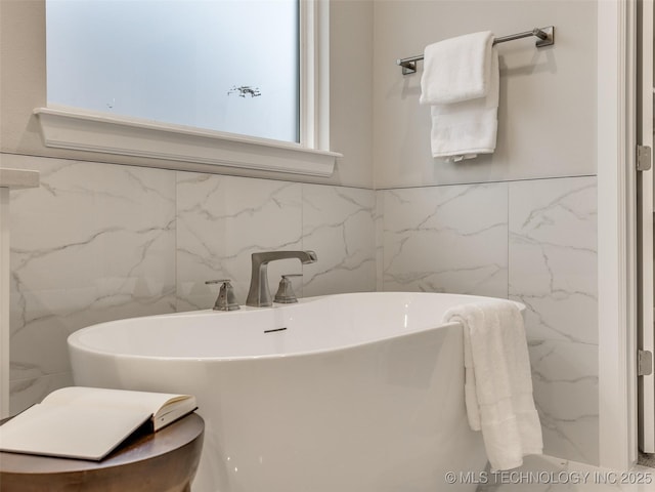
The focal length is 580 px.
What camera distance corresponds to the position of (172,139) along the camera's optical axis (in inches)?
73.3

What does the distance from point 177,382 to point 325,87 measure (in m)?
1.66

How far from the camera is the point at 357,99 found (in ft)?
8.57

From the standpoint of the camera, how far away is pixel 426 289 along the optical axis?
8.28 feet

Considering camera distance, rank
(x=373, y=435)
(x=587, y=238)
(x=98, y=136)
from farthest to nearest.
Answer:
(x=587, y=238)
(x=98, y=136)
(x=373, y=435)

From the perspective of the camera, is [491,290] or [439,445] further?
[491,290]

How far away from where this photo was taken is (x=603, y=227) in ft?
6.66

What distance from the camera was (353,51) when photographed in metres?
2.58

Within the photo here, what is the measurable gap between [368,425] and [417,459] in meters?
0.23

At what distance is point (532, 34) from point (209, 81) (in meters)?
1.19

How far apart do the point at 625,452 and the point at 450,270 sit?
0.91 m

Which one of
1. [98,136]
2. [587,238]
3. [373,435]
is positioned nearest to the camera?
[373,435]

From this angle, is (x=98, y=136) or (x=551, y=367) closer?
(x=98, y=136)

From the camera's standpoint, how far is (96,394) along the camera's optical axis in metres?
1.08

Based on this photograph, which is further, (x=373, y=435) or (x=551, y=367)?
(x=551, y=367)

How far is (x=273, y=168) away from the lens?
2.18 meters

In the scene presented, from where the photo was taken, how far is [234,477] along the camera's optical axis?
1.18 m

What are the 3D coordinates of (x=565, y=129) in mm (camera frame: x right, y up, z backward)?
(873, 426, -2113)

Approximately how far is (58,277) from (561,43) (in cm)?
188

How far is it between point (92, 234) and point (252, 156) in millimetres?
660

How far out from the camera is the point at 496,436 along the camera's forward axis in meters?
1.55

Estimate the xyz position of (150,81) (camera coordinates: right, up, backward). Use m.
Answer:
(-0.59, 0.55, -1.94)

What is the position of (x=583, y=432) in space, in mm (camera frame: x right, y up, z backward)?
(931, -674, -2092)
